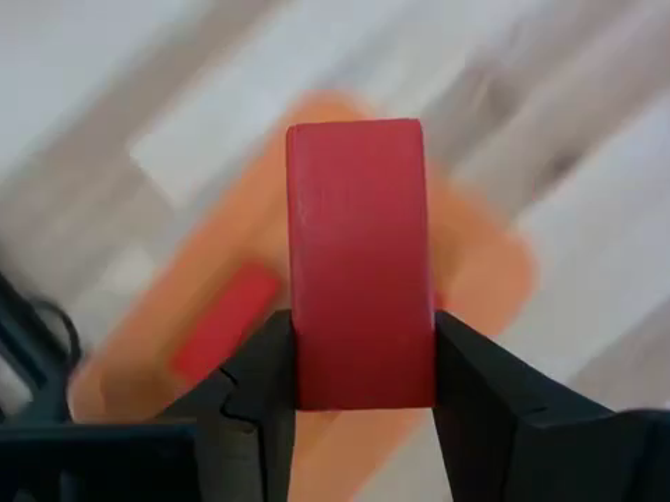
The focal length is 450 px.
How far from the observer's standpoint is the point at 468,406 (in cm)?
7.5

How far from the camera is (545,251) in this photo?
0.876 feet

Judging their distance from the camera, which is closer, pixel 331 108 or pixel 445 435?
pixel 445 435

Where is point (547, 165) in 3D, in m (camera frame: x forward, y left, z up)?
(0.267, -0.123, 0.050)

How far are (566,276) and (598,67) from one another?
12.3cm

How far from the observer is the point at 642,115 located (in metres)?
0.268

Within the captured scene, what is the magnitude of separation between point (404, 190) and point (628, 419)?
6.2 centimetres

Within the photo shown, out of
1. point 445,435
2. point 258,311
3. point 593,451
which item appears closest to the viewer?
point 593,451

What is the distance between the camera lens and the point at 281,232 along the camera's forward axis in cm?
26.5

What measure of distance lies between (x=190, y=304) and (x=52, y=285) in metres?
0.086

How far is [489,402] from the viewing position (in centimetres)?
6.8

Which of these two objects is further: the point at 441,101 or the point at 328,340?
the point at 441,101

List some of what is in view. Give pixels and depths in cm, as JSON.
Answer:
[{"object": "red block", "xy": [359, 265], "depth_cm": 9.4}]

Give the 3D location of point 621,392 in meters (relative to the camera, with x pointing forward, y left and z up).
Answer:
(0.267, -0.166, -0.082)

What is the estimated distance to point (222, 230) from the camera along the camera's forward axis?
26.5 cm

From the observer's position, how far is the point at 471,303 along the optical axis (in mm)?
266

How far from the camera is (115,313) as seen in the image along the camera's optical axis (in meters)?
0.264

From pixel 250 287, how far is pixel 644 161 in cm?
23.7
